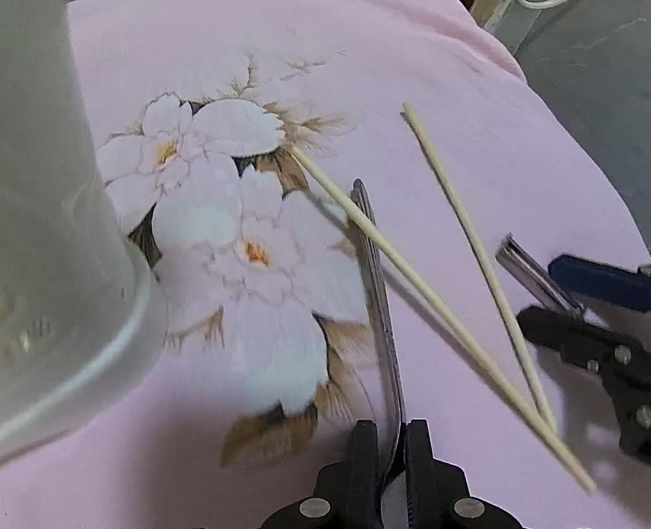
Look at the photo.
Which of the surface at (146, 426) and the surface at (376, 253) is at the front, depth-wise?
Answer: The surface at (146, 426).
How far is the fork @ (381, 311) from where the picture was taken, in inches?
Answer: 5.7 inches.
What's the distance from my viewpoint to the surface at (346, 23), in inches?
Answer: 10.7 inches.
Please determine whether the surface at (395, 280) is closer to the camera than the surface at (158, 106).
Answer: Yep.
Between the surface at (170, 196) and the surface at (332, 509), what's closest to the camera?
Answer: The surface at (332, 509).
Using depth, how far is the fork @ (381, 311) from the surface at (346, 23), in inches?
Answer: 9.8 inches.
